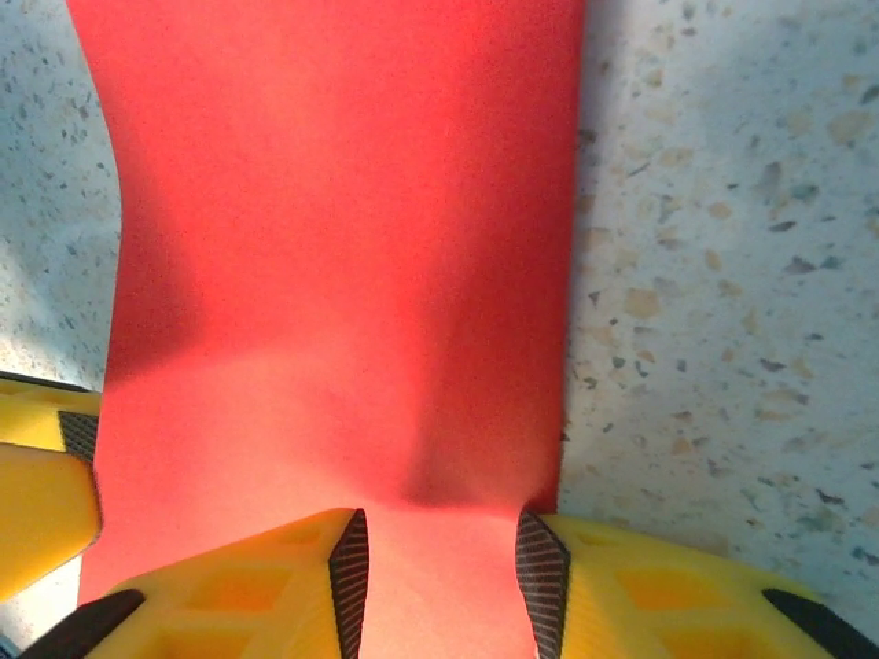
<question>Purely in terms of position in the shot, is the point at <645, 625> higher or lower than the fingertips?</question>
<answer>lower</answer>
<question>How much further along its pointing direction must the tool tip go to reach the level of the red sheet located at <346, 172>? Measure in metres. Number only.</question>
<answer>0.022</answer>
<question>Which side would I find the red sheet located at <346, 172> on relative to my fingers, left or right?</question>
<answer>left</answer>
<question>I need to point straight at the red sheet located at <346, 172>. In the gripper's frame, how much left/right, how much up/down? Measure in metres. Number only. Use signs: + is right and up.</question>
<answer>-0.017, 0.057</answer>
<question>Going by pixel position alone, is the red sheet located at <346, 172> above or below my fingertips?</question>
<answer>above</answer>
